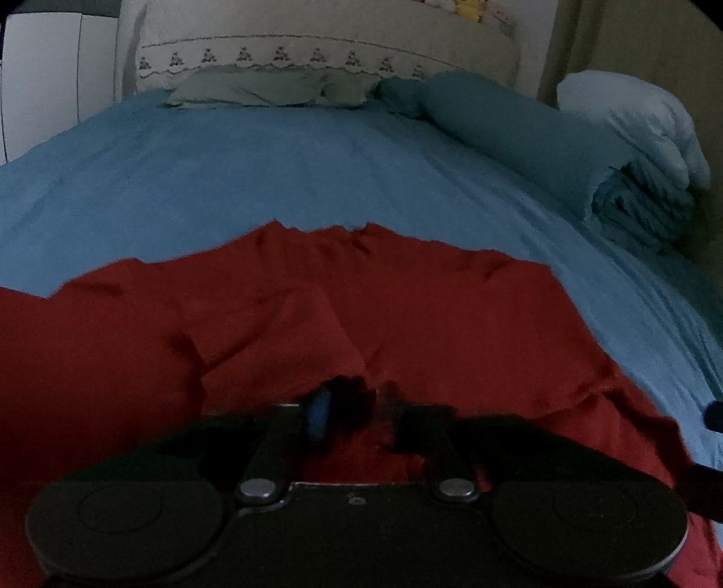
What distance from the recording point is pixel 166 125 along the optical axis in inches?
24.38

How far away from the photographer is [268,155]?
0.49 m

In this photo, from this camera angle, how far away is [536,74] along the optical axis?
1082 millimetres

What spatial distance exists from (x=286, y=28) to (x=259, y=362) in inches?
60.25

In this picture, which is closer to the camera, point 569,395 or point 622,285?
point 569,395

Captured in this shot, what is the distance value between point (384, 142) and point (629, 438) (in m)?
0.68

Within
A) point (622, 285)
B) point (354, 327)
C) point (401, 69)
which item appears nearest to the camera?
point (354, 327)

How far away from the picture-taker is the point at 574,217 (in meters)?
0.47

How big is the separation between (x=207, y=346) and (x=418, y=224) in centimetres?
27.1

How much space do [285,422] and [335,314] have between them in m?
0.13

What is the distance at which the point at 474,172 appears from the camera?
22.69 inches

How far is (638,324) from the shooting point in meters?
0.30

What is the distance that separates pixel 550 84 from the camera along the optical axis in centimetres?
98.3

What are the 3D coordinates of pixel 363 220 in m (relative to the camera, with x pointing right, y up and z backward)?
(0.008, 0.096, -0.349)

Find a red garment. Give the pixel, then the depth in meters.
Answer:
[406, 308], 0.239 meters

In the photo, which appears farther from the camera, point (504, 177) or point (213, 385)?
point (504, 177)

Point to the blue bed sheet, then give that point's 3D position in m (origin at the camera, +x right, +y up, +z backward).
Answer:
[270,172], at (-0.117, 0.192, -0.427)

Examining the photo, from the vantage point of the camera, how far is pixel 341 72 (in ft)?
3.29

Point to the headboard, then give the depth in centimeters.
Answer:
(326,40), 109.9 centimeters

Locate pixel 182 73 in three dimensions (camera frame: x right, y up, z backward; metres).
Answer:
(-0.763, 1.045, -1.060)

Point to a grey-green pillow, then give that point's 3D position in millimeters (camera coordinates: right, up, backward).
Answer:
[270,88], at (-279, 729, -904)
